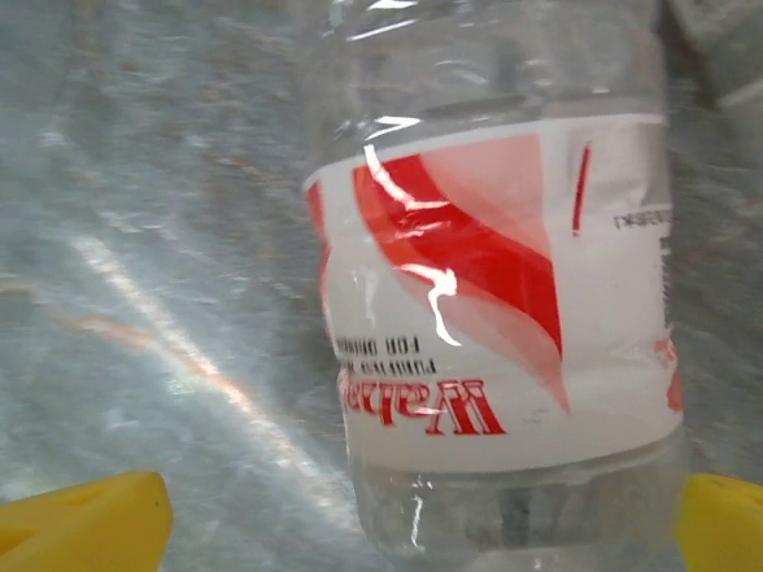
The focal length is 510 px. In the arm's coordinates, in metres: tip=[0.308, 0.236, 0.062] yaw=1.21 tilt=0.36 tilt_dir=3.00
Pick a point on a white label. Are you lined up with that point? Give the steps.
White label: at (491, 279)
Going straight down, the gripper lands at: (435, 418)
Error right in the image ~ 0.011 m
Error up in the image ~ 0.041 m
Image right, in the arm's axes = (cos(yaw), sin(yaw)) = (cos(1.21), sin(1.21)) = (0.353, 0.936)
Image up, in the arm's axes = (-sin(yaw), cos(yaw)) = (-0.936, 0.353)
Move = error right * image right + error up * image up = 0.011 * (0.353, 0.936) + 0.041 * (-0.936, 0.353) = (-0.034, 0.025) m
New position = tip + move = (0.308, 0.236) + (-0.034, 0.025) = (0.274, 0.261) m
Distance to move = sqrt((-0.034)**2 + 0.025**2) = 0.042 m
Lined up (within 0.02 m)? 0.042 >= 0.02, so no
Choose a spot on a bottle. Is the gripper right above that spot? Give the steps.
Bottle: at (488, 182)
Going straight down, the gripper lands at: (435, 418)
Error right in the image ~ 0.010 m
Error up in the image ~ 0.055 m
Image right, in the arm's axes = (cos(yaw), sin(yaw)) = (cos(1.21), sin(1.21)) = (0.353, 0.936)
Image up, in the arm's axes = (-sin(yaw), cos(yaw)) = (-0.936, 0.353)
Move = error right * image right + error up * image up = 0.010 * (0.353, 0.936) + 0.055 * (-0.936, 0.353) = (-0.048, 0.029) m
New position = tip + move = (0.308, 0.236) + (-0.048, 0.029) = (0.260, 0.265) m
Distance to move = sqrt((-0.048)**2 + 0.029**2) = 0.056 m
Lined up (within 0.02 m)? 0.056 >= 0.02, so no
